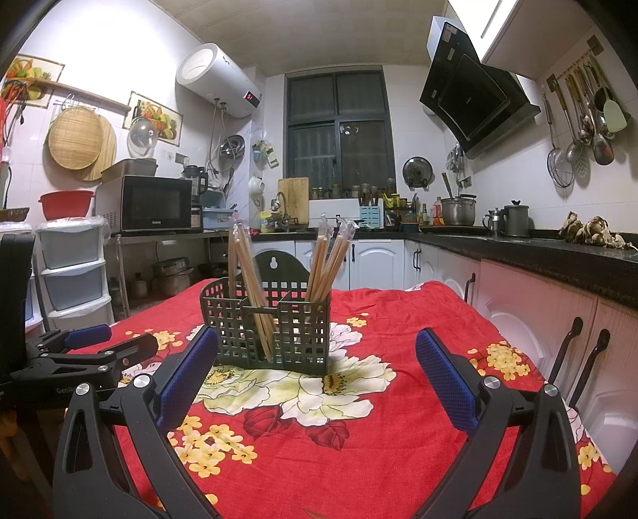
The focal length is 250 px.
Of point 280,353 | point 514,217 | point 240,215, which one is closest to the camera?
point 280,353

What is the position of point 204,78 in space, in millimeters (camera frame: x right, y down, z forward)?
(-837, -1366, 1304)

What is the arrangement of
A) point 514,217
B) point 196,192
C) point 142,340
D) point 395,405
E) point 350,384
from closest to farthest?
point 142,340, point 395,405, point 350,384, point 514,217, point 196,192

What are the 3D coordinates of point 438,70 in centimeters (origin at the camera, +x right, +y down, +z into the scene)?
(70.9, -111.0, 96.3)

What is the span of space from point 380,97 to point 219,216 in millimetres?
2101

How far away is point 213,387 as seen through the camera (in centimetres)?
25.5

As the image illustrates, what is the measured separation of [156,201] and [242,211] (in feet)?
4.121

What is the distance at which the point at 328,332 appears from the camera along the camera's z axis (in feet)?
0.980

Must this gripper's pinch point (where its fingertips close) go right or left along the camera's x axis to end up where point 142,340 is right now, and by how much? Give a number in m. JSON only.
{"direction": "left", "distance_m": 0.127}

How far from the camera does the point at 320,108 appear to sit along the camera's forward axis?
237.9 cm

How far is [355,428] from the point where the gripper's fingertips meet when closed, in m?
0.148

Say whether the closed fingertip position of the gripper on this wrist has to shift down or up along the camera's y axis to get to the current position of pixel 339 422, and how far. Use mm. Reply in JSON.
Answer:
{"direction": "down", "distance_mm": 126}

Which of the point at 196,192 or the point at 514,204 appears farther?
the point at 196,192

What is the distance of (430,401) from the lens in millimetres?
219

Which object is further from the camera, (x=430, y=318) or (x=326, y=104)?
(x=326, y=104)

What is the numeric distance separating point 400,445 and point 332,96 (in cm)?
297.5

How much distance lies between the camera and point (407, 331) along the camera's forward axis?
15.73 inches

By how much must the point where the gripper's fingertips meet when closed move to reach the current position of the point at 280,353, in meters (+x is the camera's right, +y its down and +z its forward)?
(-0.049, 0.085, 0.178)

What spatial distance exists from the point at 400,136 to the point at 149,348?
100.31 inches

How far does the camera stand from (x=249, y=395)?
250mm

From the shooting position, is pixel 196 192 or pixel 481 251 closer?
pixel 481 251

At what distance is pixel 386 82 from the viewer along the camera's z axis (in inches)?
81.02

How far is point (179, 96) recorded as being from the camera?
1.403 metres

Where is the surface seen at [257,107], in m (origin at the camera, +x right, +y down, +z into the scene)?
(-0.576, -1.497, 1.983)

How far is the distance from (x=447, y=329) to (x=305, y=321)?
0.870 feet

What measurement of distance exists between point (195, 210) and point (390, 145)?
1907mm

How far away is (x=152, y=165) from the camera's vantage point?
0.967 metres
